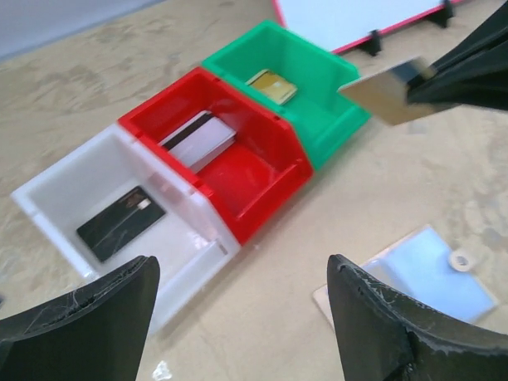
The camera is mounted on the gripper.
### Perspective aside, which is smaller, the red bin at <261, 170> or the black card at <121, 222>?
the black card

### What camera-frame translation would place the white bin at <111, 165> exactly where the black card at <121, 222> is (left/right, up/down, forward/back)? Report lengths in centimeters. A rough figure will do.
1 cm right / 6 cm down / 1 cm forward

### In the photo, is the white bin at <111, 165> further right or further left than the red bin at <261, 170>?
left

